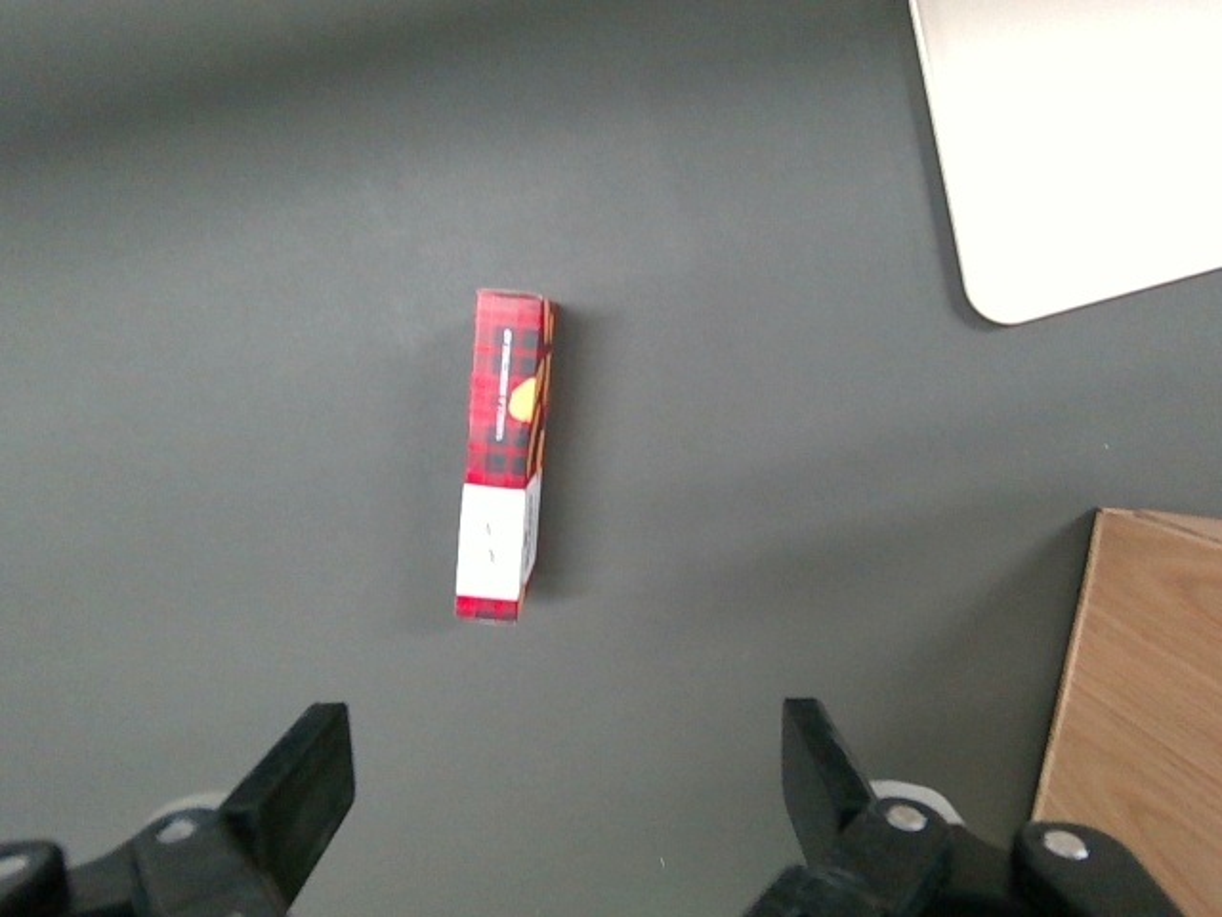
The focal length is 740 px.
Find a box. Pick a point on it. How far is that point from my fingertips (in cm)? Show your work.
Where the fingertips would meet: at (561, 705), depth: about 16.3 cm
Box: at (505, 453), depth: about 46.9 cm
Ahead = object depth - fingertip depth = 46.9 - 16.3 = 30.6 cm
Right of the fingertips: about -5.8 cm
Down from the fingertips: about -6.2 cm
Straight-line distance = sqrt(ahead^2 + right^2 + down^2) = sqrt(30.6^2 + (-5.8)^2 + (-6.2)^2) = 31.8 cm
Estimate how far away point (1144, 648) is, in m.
0.506
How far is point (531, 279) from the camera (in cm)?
54.2
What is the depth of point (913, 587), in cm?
58.4
